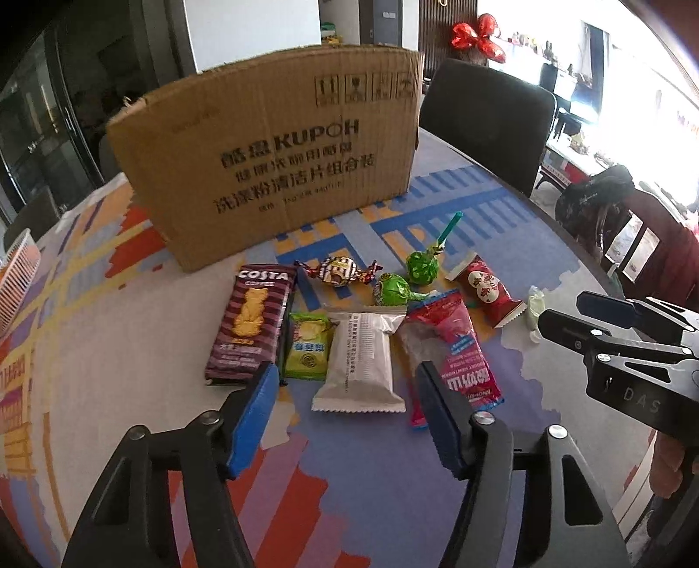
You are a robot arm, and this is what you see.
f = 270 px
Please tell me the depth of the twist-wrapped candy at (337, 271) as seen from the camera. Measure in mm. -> 183 millimeters.
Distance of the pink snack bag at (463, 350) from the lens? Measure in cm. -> 14.5 centimeters.
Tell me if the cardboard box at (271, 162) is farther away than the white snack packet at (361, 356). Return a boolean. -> True
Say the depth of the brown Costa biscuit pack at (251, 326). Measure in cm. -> 15.8 centimeters.
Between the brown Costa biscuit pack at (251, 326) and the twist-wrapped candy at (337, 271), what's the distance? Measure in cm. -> 6.8 centimeters.
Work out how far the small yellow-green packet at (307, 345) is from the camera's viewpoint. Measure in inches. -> 6.1 inches.
